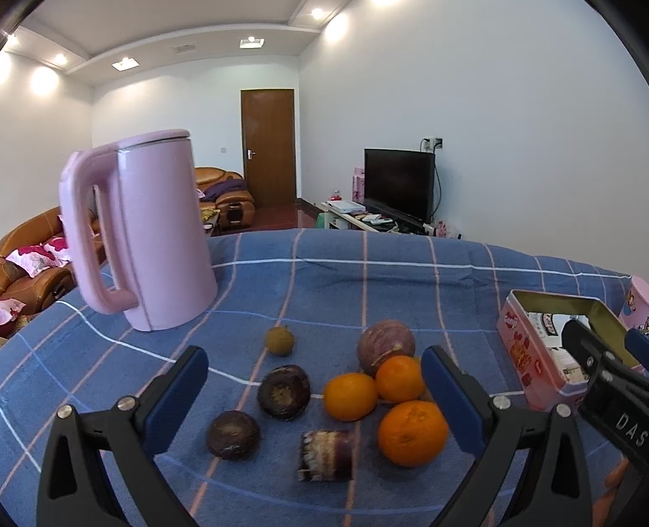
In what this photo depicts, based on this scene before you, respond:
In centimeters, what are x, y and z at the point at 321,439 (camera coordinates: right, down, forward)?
(-0.1, 9.9, 12.1)

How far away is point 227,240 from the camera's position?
371mm

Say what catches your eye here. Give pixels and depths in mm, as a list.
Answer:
- small brown fruit [280,340]: 217 mm
- purple-red round fruit [386,345]: 182 mm
- tall pink kettle [152,235]: 217 mm

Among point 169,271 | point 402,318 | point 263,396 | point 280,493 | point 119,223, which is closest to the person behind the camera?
point 280,493

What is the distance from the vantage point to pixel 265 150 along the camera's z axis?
12.694 ft

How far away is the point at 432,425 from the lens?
0.114 metres

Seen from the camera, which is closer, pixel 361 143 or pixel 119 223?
pixel 119 223

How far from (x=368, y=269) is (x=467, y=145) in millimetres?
1389

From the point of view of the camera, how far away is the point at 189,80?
2.923m

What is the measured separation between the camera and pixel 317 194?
3613 millimetres

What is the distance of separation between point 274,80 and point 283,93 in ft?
0.971

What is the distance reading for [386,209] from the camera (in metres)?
1.859

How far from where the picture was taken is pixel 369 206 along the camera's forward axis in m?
2.061

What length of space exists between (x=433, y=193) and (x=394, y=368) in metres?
1.520

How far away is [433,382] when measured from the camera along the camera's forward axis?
92mm

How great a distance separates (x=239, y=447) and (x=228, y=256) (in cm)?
28.1

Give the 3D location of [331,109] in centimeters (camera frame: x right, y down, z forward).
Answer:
(9.8, -189.7, 276.2)

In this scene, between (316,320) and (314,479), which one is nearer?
(314,479)
